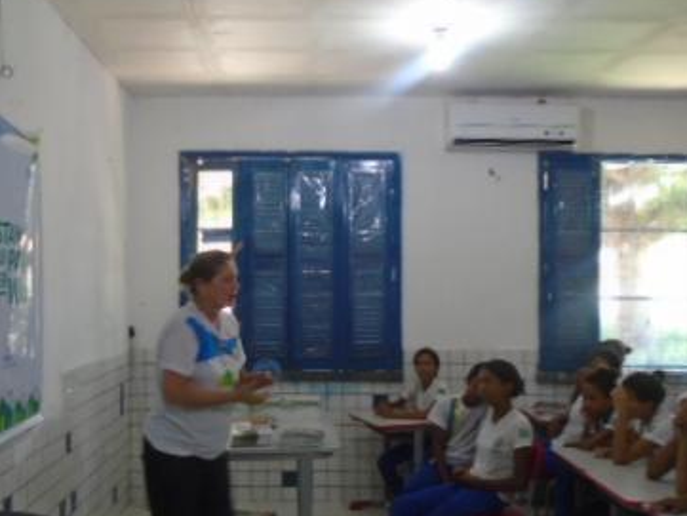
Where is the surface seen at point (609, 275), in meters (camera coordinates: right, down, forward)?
(1.86, 0.12, 6.31)

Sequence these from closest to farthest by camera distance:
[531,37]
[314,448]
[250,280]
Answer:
[314,448]
[531,37]
[250,280]

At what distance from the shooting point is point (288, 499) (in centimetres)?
601

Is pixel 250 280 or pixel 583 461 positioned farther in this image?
pixel 250 280

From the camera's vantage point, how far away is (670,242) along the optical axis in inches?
251

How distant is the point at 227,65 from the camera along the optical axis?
5.30 metres

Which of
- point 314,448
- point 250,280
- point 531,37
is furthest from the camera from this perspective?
point 250,280

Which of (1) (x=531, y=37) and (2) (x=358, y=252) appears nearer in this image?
(1) (x=531, y=37)

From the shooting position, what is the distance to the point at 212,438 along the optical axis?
10.8 ft

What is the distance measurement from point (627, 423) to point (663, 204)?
2800mm

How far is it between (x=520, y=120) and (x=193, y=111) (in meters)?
2.24

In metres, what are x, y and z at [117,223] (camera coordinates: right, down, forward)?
(-1.45, -0.22, 5.60)

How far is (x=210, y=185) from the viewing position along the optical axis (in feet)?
20.1

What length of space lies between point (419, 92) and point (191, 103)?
5.16 ft

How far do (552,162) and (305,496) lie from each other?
3.35m

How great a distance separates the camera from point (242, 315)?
19.9ft

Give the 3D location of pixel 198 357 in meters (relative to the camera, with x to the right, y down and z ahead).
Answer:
(-0.54, 0.37, 3.28)

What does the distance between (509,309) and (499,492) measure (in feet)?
7.79

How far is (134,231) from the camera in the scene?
6.01 meters

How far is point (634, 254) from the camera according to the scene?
634 centimetres

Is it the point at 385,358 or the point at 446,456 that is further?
the point at 385,358

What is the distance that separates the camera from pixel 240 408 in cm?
515

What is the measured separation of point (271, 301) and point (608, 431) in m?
2.50
